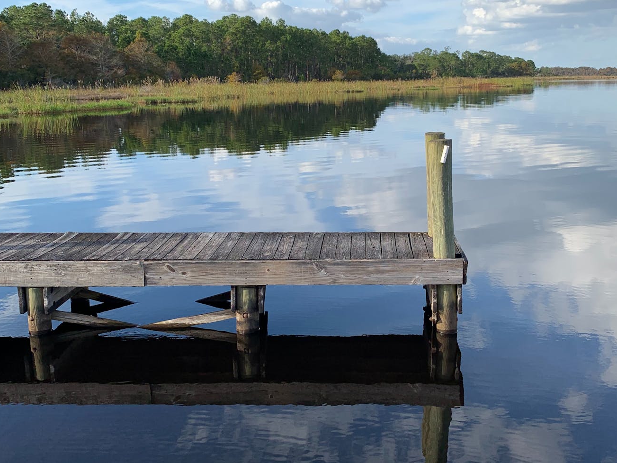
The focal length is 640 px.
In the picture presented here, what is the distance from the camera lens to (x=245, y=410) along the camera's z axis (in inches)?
233

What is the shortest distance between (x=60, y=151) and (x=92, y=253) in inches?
690

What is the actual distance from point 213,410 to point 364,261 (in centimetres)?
218

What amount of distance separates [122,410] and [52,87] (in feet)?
147

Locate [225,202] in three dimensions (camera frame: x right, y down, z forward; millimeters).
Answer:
(-1878, -655, 14577)

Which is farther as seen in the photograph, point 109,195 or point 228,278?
point 109,195

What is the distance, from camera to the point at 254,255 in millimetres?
7217

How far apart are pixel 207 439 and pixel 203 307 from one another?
126 inches

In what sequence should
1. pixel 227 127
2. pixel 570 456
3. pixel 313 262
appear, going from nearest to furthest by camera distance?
1. pixel 570 456
2. pixel 313 262
3. pixel 227 127

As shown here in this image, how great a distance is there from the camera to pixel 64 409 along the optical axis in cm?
601

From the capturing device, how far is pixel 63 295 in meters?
7.74

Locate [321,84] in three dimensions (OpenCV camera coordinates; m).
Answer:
(1.43, -15.76, 68.86)

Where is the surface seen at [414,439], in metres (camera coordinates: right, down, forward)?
(0.89, 1.74, 5.38)

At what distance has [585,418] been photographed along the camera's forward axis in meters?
5.55

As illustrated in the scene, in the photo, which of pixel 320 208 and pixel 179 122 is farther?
pixel 179 122

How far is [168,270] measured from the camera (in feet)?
22.7

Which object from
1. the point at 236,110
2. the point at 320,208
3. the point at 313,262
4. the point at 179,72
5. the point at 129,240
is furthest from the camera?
the point at 179,72

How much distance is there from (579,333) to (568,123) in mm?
26589

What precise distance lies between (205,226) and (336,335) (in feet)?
18.1

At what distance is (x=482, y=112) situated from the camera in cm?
3797

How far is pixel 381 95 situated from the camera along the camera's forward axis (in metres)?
61.4

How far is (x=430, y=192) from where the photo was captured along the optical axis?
7.24m
